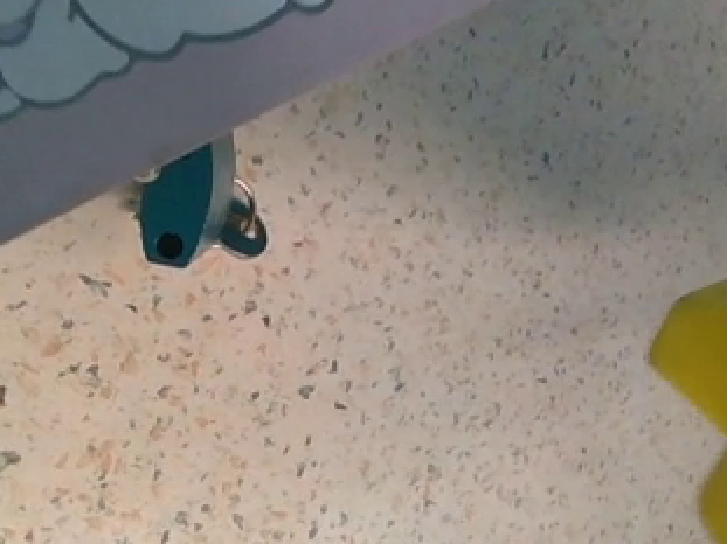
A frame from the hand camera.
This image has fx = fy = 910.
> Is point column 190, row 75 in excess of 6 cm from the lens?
Yes
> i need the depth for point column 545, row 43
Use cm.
Roughly 27.0 cm
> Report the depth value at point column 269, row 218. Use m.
Roughly 0.202 m
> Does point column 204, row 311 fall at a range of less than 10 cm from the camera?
No
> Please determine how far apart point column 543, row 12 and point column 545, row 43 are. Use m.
Roughly 0.009 m
